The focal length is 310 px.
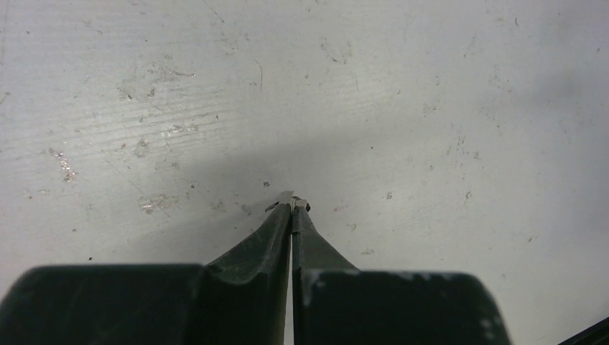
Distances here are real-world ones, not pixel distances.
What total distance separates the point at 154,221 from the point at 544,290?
352 millimetres

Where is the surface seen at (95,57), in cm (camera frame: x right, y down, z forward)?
(-11.3, -6.5, 16.7)

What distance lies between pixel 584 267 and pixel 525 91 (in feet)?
0.644

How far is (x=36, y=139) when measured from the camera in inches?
6.34

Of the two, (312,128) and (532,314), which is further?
(532,314)

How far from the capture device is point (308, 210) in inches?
8.30

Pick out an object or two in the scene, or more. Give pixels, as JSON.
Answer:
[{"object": "tiny key", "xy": [286, 198]}]

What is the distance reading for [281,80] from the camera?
202 mm

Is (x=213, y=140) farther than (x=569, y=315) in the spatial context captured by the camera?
No

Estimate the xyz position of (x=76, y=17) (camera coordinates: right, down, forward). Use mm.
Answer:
(-121, -84, 164)

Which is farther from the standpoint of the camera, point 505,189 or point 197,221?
point 505,189

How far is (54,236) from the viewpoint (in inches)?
6.55

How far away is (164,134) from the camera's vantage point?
181 mm

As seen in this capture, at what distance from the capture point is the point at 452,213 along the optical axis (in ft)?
0.836

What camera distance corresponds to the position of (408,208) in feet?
0.788

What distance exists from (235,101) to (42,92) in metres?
0.100

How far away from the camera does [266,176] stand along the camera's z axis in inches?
7.97

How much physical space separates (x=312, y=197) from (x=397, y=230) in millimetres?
75
